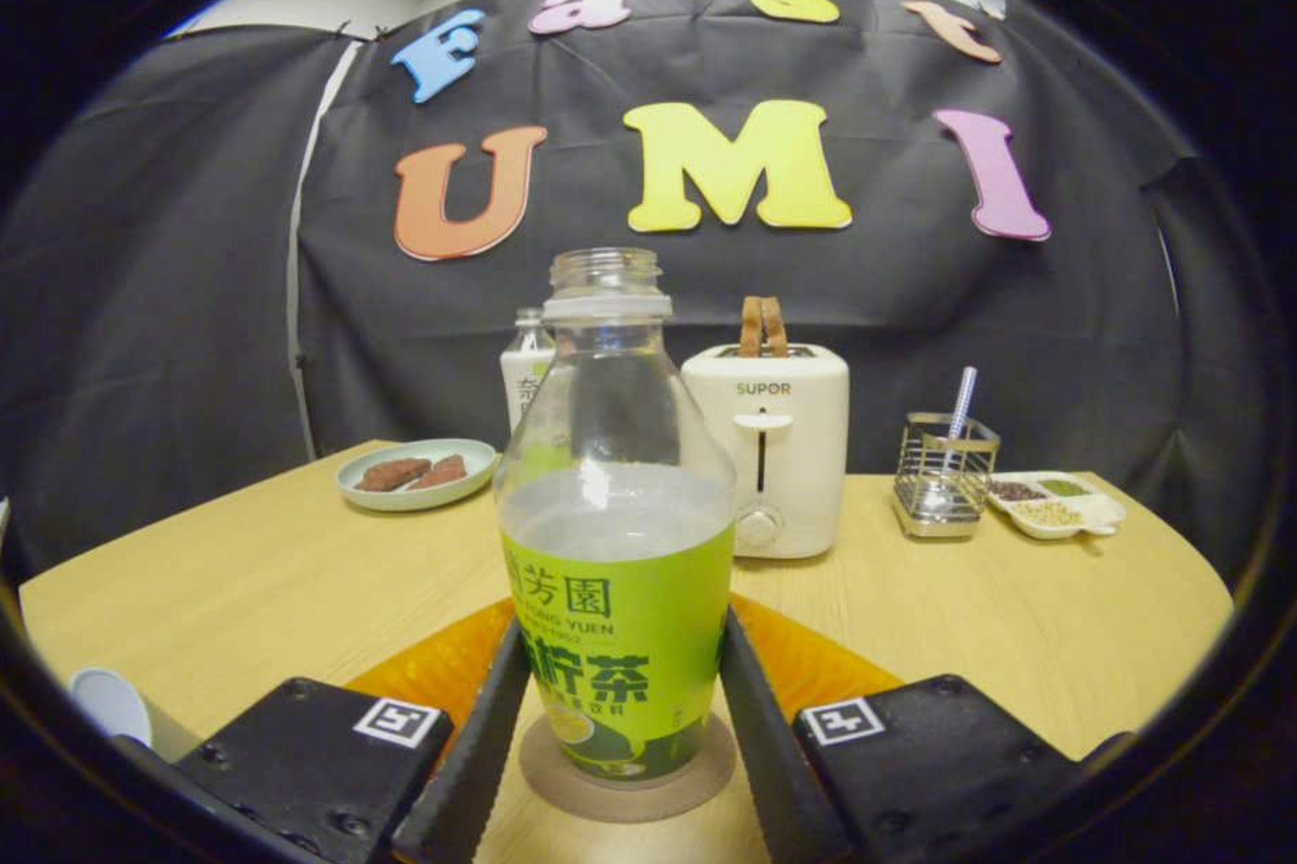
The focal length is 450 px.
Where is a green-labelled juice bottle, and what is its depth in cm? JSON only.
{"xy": [611, 482], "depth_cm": 9.4}
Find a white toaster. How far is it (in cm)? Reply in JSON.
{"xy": [772, 399], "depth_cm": 29.5}
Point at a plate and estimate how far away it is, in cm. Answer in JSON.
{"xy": [402, 500], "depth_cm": 39.5}
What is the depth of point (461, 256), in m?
0.635
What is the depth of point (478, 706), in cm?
7.4
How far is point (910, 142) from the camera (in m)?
0.426
